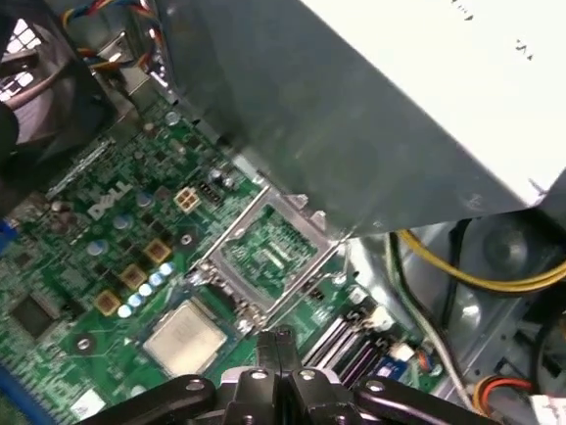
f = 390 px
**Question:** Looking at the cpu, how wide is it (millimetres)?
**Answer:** Roughly 36 millimeters

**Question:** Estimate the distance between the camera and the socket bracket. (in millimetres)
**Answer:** Roughly 219 millimeters

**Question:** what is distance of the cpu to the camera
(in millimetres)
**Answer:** Roughly 201 millimeters

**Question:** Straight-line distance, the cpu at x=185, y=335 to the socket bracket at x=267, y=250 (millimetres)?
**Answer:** Roughly 63 millimeters

